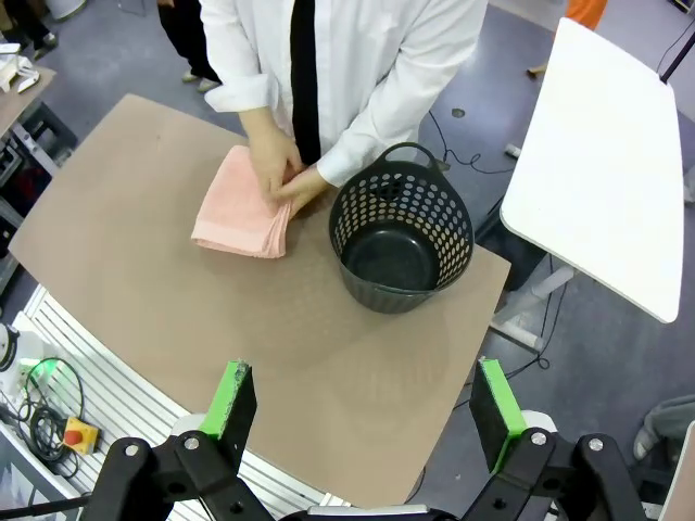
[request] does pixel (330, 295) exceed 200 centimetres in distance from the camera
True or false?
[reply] False.
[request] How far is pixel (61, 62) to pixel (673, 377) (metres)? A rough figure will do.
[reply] 4.94
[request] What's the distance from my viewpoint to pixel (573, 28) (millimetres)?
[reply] 1228
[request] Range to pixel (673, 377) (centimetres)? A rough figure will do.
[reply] 157
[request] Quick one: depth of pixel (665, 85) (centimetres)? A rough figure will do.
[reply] 116
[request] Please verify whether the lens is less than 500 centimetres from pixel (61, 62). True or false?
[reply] True.
